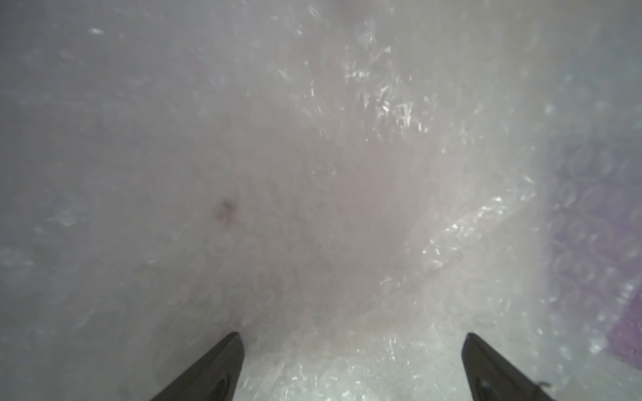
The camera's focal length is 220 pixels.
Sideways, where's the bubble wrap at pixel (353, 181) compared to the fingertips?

Right: 1.2 cm

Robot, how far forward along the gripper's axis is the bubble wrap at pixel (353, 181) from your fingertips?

4.4 cm

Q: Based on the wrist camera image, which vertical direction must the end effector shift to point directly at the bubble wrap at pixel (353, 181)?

Up

